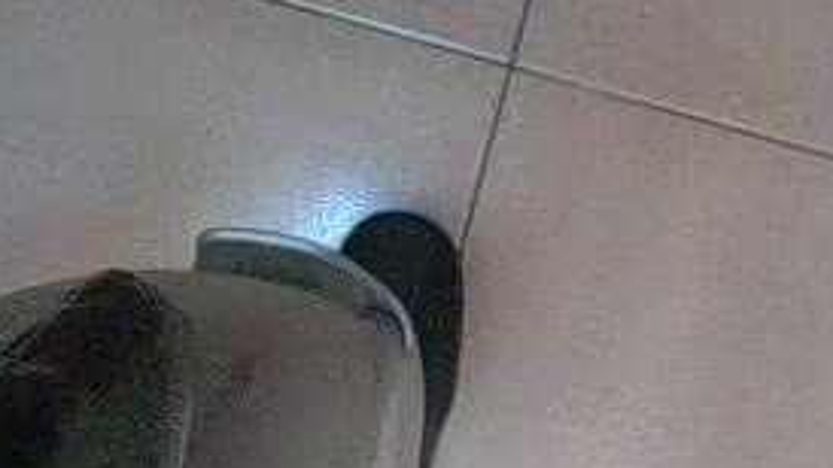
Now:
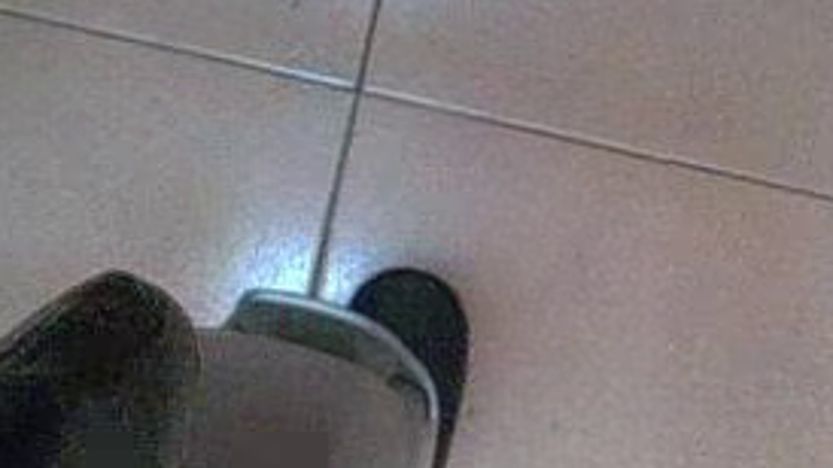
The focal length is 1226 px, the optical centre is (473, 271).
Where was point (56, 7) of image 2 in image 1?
out of view
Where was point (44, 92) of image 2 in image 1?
[192, 54]
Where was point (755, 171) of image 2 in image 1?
out of view
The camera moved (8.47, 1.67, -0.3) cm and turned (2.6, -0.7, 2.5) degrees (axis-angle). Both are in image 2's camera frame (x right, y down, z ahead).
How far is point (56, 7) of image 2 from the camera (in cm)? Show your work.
In image 1: out of view, so can't triangulate
Depth by eye ≈ 64.2 cm
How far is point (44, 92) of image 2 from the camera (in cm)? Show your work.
In image 1: (192, 54)
Lens distortion: small
With the camera's turn undone = (192, 54) rotated by (-2.6, 0.7, -2.5) degrees = (202, 123)
Disparity in x = 202 - 44 = 158 px
Pixels from centre = 202 - 473 = -271 px
Depth = (focal length · move right - pixels from centre · move ahead) / disparity = (1226 · 8.47 - (-271) · (-0.3)) / 158 = (10384.22 - 81.3) / 158 = 10302.92 / 158 = 65.2 cm
